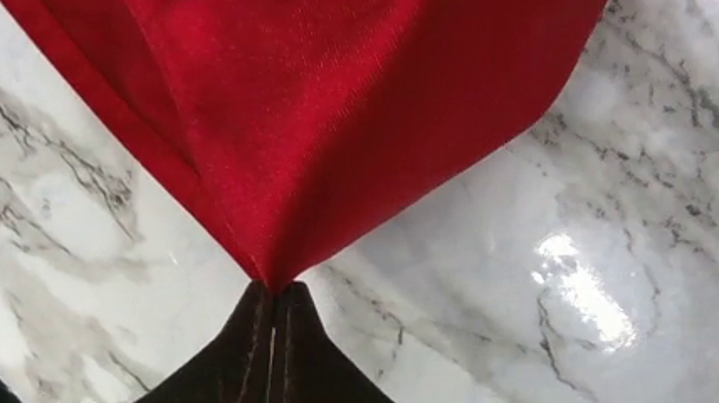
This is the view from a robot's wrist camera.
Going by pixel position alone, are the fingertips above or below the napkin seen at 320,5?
below
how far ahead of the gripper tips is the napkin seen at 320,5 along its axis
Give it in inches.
~1.1 inches
